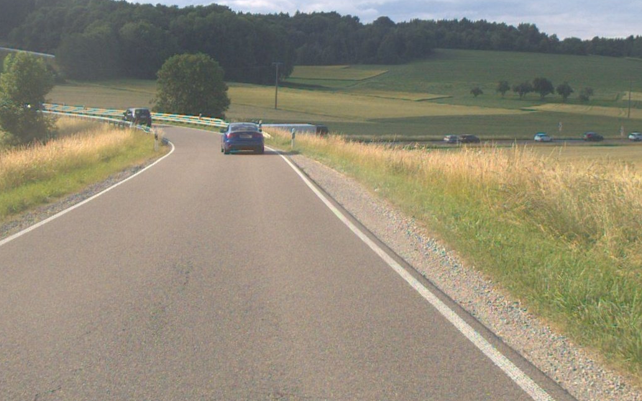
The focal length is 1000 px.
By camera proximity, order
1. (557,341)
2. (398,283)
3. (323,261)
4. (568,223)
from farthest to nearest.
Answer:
(568,223)
(323,261)
(398,283)
(557,341)

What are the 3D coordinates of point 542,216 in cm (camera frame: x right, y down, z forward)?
(348, 24, 1604)

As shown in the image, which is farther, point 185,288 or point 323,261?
point 323,261

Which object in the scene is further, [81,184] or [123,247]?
[81,184]

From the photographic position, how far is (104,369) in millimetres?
6385

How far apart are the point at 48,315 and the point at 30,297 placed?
2.69 ft

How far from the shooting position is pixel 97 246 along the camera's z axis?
12.9 meters

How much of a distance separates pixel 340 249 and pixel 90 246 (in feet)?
10.6

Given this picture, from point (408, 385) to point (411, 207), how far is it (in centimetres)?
1328

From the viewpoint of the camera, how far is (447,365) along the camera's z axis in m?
6.78

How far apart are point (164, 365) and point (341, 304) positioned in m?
2.73

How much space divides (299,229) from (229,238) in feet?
5.68

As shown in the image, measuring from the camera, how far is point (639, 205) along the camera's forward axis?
1305 cm

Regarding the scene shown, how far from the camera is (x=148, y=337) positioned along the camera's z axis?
24.3 feet

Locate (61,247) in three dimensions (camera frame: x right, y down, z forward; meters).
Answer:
(-3.36, 0.58, 12.88)

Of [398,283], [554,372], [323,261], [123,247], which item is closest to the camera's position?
[554,372]

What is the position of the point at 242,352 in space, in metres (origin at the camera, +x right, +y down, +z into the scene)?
(-0.55, 1.00, 6.96)

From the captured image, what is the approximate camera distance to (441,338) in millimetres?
7599

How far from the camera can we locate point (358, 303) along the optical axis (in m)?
9.11

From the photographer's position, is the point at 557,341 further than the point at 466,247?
No

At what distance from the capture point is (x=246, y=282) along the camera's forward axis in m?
10.2

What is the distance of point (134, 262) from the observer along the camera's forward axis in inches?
450

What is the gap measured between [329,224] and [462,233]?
7.66 feet
